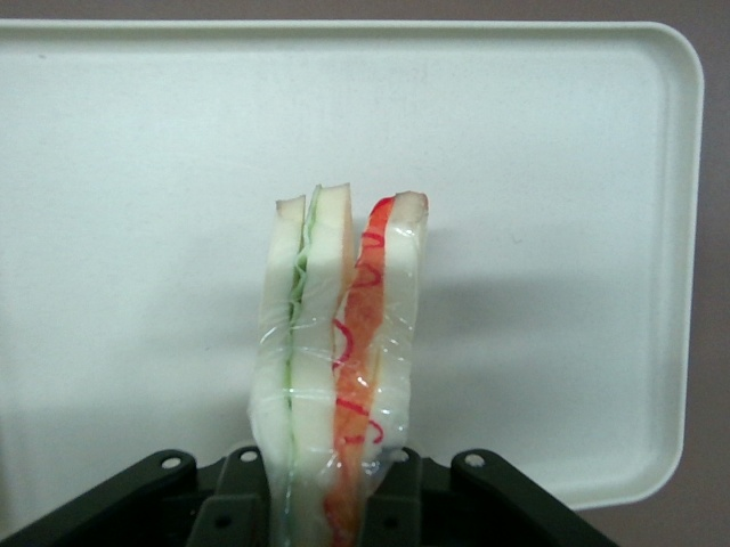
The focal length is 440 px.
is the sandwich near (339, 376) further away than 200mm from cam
no
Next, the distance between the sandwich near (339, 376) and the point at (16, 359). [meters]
around 0.197m
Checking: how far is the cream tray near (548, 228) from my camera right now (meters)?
around 0.244m
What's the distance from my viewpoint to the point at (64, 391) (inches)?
around 8.7in
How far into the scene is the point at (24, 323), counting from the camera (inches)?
around 8.5in
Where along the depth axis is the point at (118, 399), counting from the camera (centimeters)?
around 22.5cm
